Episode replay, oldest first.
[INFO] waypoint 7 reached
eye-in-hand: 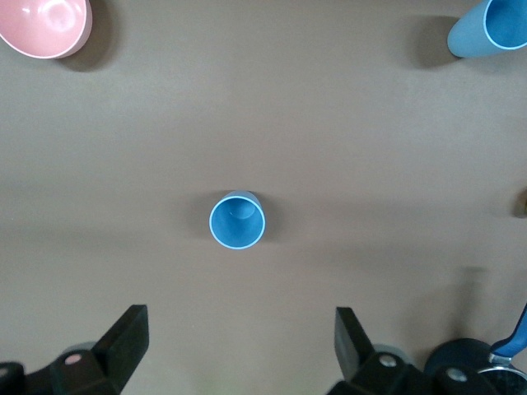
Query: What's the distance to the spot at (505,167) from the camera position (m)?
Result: approximately 0.537 m
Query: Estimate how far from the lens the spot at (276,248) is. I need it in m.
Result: approximately 0.569 m
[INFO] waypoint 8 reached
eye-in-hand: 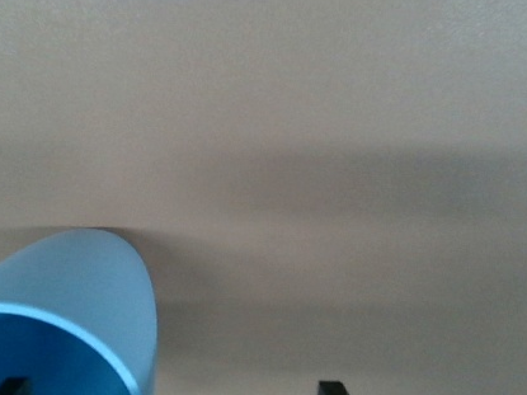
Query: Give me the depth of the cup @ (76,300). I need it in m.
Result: approximately 0.138 m
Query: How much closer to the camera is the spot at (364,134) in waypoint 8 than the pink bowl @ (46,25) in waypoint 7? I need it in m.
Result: 0.253 m
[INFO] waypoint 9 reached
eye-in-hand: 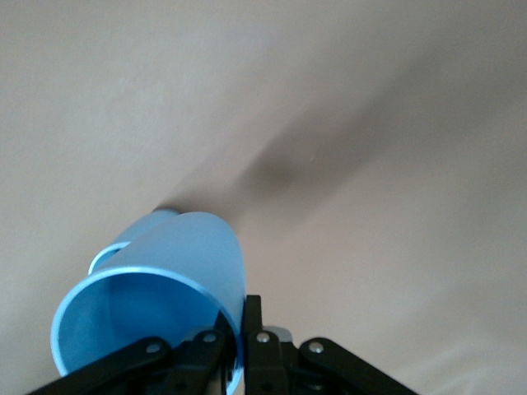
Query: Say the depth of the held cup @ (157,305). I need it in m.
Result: approximately 0.189 m
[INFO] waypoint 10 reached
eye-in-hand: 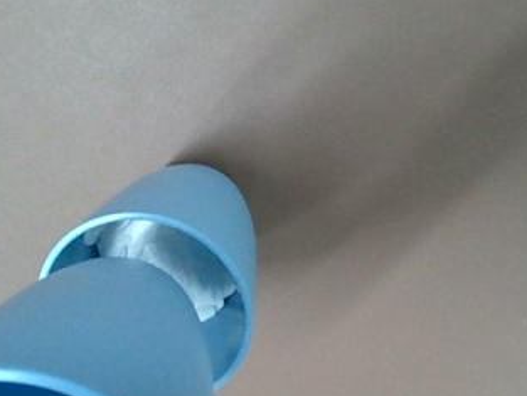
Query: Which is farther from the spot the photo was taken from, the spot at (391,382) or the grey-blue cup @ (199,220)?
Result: the spot at (391,382)
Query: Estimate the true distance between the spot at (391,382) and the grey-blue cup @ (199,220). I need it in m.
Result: approximately 0.183 m
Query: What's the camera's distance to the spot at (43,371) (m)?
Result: approximately 0.118 m
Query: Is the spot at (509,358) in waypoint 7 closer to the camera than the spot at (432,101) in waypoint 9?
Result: no
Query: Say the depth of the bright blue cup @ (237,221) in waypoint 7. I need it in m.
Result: approximately 0.538 m
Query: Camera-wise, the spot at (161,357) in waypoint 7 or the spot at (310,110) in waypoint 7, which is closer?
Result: the spot at (310,110) in waypoint 7
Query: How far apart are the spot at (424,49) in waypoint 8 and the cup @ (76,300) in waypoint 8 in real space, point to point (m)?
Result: approximately 0.172 m
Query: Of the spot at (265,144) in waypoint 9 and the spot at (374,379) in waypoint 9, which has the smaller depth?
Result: the spot at (374,379) in waypoint 9
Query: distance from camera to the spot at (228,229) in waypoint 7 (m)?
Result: approximately 0.502 m
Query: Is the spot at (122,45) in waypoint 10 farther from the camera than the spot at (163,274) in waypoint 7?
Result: no
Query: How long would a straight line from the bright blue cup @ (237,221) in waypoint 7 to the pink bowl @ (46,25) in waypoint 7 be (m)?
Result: approximately 0.417 m
